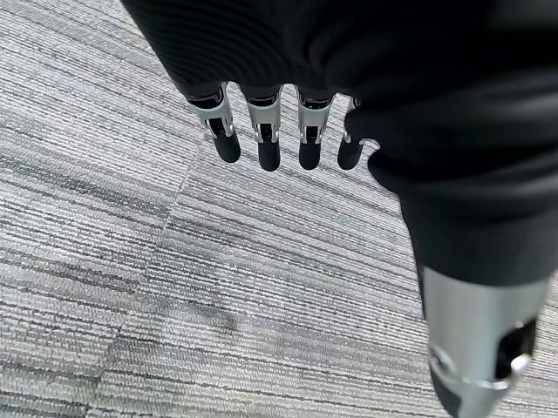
Question: What's the distance between the surface at [182, 144] and the surface at [160, 15]? Answer in inches.
Answer: roughly 11.8 in

Question: From where this photo was taken, how far away is the surface at [160, 15]? Answer in inches.
Answer: roughly 2.7 in

Question: Give the depth of the surface at [486, 385] relative to the camera. Answer in inches.
Answer: roughly 2.8 in

Question: The surface at [182, 144] — depth? Answer in inches.
Answer: roughly 13.7 in

Question: Does the surface at [58, 257] appear closer to the camera than the surface at [337, 215] in this picture? Write 1 for yes and 0 for no.
Answer: 1

Question: How far off is the surface at [515, 355] from whoever took this picture? Answer in inches.
Answer: roughly 2.6 in

Question: What's the 3D distance the surface at [337, 215] to the surface at [322, 209]? Answer in inches.
Answer: roughly 1.1 in

